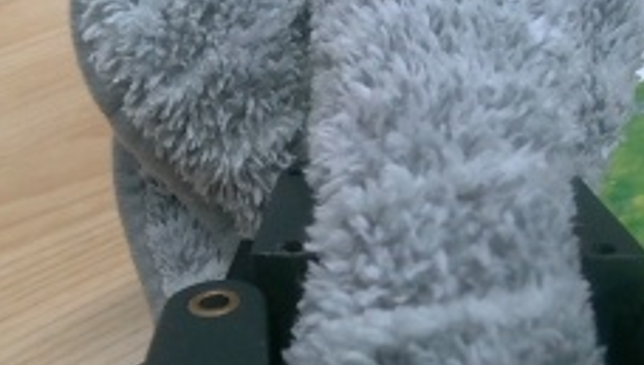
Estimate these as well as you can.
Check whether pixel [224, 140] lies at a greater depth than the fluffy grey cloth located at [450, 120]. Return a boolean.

true

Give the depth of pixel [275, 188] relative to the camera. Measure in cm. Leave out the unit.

10.0

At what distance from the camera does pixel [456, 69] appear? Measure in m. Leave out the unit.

0.081

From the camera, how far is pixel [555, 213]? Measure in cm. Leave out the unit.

7.2

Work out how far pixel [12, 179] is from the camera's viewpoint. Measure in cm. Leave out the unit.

18.4

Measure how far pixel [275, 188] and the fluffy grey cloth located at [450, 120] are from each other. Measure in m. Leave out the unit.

0.034

